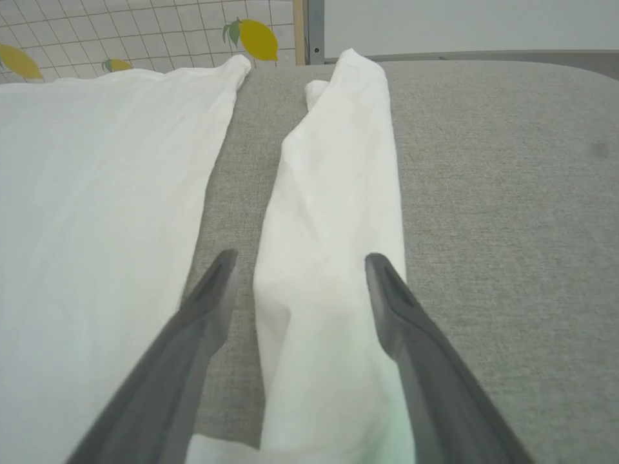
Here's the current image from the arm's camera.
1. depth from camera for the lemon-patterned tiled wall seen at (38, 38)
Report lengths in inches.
26.3 in
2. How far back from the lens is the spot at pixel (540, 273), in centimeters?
14.2 cm
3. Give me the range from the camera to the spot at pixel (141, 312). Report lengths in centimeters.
12.7 cm
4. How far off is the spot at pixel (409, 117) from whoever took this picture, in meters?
0.217 m
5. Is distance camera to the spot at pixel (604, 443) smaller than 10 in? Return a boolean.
true
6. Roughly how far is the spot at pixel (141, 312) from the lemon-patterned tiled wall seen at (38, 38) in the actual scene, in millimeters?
905 mm
